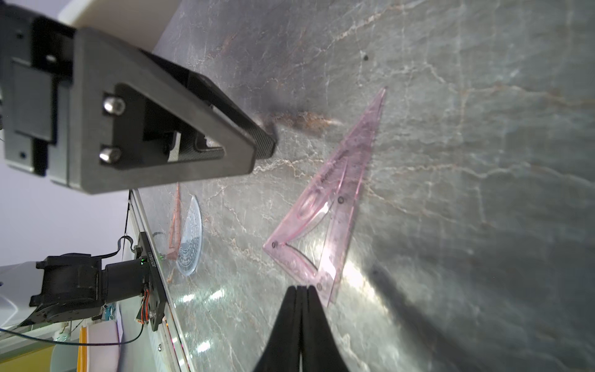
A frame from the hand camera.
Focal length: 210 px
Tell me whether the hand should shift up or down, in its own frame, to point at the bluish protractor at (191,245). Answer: down
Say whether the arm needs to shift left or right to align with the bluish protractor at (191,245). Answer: left
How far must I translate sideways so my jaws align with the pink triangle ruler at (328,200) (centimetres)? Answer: right 1.7
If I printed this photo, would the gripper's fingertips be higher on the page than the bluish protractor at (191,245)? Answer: no
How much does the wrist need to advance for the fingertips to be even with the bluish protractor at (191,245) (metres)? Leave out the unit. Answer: 0.144
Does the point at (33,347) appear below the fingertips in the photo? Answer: yes
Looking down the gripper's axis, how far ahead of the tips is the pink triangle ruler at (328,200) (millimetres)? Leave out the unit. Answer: 48
